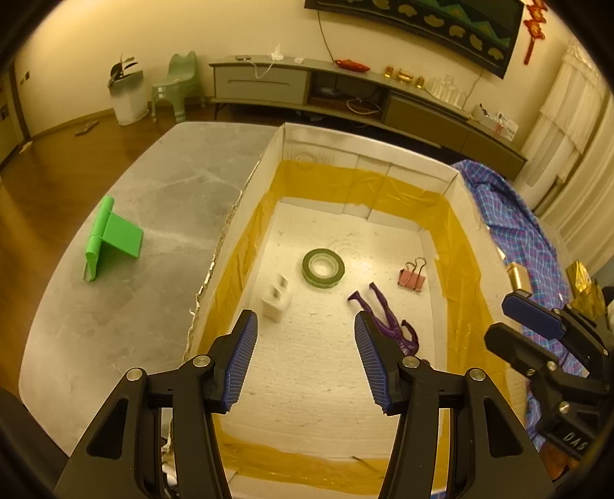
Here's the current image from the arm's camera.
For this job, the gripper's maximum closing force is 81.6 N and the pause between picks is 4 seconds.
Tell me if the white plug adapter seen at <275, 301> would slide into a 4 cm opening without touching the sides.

Yes

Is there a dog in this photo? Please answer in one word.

No

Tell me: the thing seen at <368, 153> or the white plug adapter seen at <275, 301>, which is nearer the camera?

The white plug adapter

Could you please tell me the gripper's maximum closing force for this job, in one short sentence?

The gripper's maximum closing force is 81.6 N.

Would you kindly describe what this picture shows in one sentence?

A black two-fingered gripper is held over an open white box lined with yellowish tape, which holds a few small objects and sits on a grey table in a living room.

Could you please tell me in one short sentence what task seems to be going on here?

A gripper seems to be reaching into an open box to handle the small items inside.

